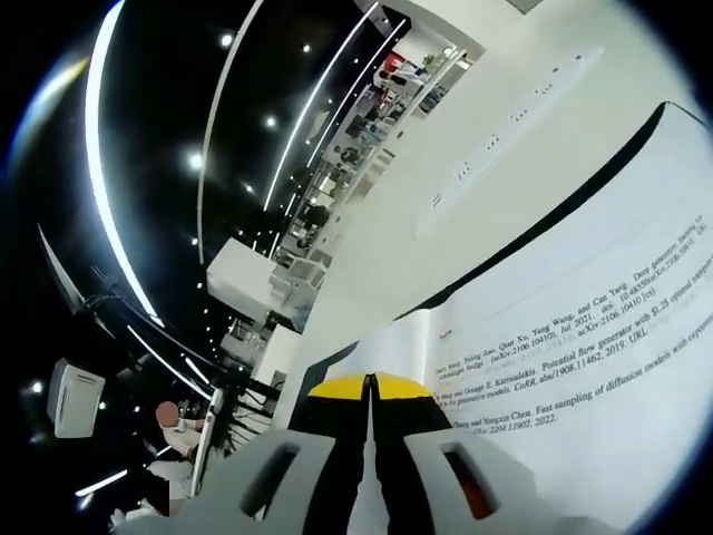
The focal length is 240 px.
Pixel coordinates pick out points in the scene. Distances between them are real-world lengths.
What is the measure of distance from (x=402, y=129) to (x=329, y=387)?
216.2 centimetres

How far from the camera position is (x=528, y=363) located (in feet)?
0.191

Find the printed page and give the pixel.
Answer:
(578, 368)

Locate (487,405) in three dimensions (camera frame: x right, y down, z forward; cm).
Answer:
(4.2, 4.5, 6.3)

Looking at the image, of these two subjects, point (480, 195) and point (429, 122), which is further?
point (429, 122)

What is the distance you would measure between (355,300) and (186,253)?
14.188 feet

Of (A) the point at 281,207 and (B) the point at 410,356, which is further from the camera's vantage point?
(A) the point at 281,207

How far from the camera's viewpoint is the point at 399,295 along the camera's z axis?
0.197 metres

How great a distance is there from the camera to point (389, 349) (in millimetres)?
147

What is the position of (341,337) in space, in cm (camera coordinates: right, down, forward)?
(-2.9, 7.8, 27.8)

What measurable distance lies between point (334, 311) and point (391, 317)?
0.196 metres

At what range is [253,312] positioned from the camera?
4207 millimetres

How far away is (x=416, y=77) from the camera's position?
301.5 centimetres

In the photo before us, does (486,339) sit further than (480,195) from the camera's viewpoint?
No

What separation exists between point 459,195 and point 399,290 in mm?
99

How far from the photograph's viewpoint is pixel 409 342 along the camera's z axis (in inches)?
5.09

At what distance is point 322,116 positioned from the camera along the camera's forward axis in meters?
4.475

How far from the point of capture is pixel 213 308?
4379mm
